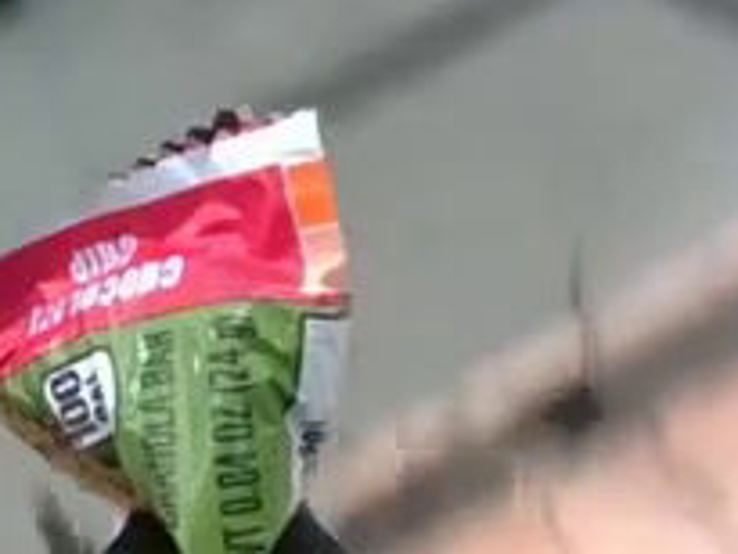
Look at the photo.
What's the extra depth of the spot at 160,5 beyond the spot at 232,451 in metres?

About 2.40 meters.

The spot at 487,501 closer than the green-and-red granola bar at 178,368?

Nope.

Is the spot at 387,185 at less than 1 meter from the camera?

Nope.

Which is closer to where the photo was taken from, the spot at 509,16 or the spot at 459,321?

The spot at 459,321.

What's the distance from my viewpoint to the spot at 577,250 in metres?

About 1.73 meters.

In three-dimensional space, how far apart are the green-and-red granola bar at 178,368 and the spot at 232,451 in metres?

About 0.01 meters.

